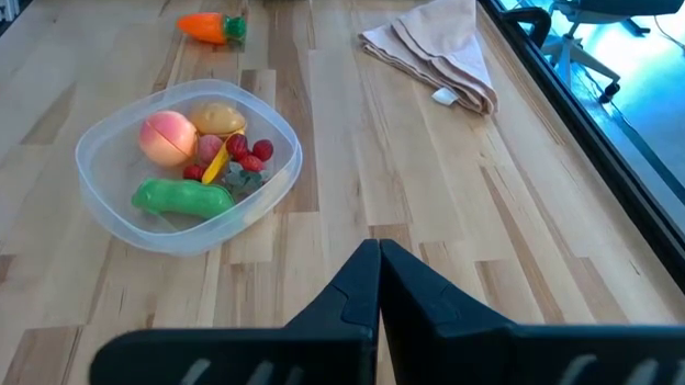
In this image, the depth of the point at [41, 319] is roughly 10.4 in.
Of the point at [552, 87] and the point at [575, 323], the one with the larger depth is the point at [552, 87].
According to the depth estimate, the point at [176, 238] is 11.1 in from the camera.
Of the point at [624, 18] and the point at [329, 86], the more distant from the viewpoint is the point at [624, 18].
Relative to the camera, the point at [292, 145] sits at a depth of 12.9 in.
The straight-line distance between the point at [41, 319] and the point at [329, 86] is 14.2 in.
